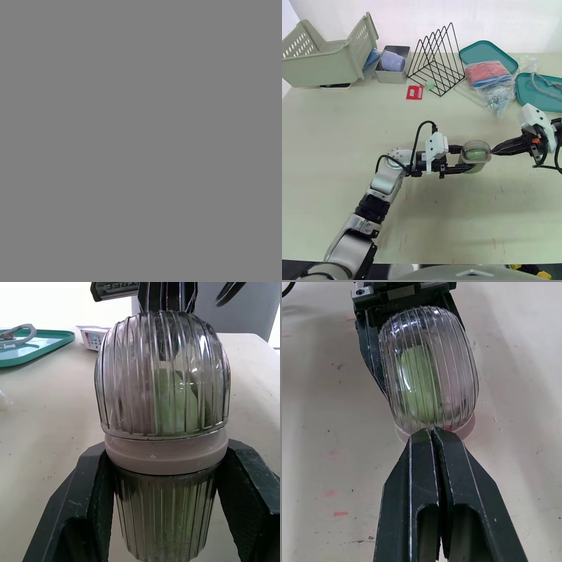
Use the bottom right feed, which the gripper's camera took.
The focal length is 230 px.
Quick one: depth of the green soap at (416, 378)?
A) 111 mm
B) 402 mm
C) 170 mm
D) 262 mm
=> A)
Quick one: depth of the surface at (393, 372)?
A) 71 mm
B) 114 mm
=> B)
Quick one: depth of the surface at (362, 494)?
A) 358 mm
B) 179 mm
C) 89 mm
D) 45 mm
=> B)
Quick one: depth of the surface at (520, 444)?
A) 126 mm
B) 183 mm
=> B)
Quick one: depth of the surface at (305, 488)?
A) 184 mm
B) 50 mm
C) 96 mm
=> A)
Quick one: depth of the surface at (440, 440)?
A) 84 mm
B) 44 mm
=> A)
